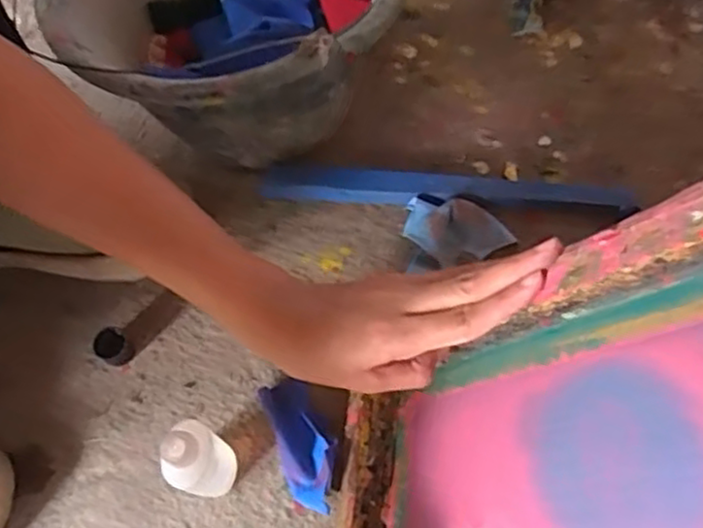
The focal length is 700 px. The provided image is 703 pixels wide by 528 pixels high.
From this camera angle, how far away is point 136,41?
0.580 metres

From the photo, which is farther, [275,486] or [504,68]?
[504,68]

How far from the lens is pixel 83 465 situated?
49.4cm

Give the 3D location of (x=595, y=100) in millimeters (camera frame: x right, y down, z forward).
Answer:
(209, -140, 601)

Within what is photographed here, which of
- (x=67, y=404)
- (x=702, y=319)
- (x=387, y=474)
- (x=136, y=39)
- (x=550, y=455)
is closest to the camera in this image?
(x=702, y=319)

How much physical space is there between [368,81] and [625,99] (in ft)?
0.725

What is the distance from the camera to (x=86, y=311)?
1.769 feet

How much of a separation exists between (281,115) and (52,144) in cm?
20.1

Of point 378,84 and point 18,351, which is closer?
point 18,351

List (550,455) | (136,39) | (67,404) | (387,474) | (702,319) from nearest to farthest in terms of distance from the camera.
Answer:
(702,319)
(550,455)
(387,474)
(67,404)
(136,39)

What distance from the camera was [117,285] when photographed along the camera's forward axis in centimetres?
54.7

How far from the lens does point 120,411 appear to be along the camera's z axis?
0.510 m

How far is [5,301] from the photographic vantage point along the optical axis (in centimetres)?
54.9

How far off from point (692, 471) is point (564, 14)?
48.3 centimetres

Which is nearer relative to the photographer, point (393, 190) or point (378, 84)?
point (393, 190)

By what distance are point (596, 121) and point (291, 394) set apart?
0.340 m

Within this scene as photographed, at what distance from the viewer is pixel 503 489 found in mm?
360

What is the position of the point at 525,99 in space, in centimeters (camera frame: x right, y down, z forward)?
(14.9, -14.1, 60.2)

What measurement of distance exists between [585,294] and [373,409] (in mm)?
206

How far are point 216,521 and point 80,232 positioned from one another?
22.6cm

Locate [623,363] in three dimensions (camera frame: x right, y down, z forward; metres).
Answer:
(0.118, 0.043, 0.305)

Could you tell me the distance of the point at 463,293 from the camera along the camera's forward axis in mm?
342

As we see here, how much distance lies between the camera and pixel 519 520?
343 mm
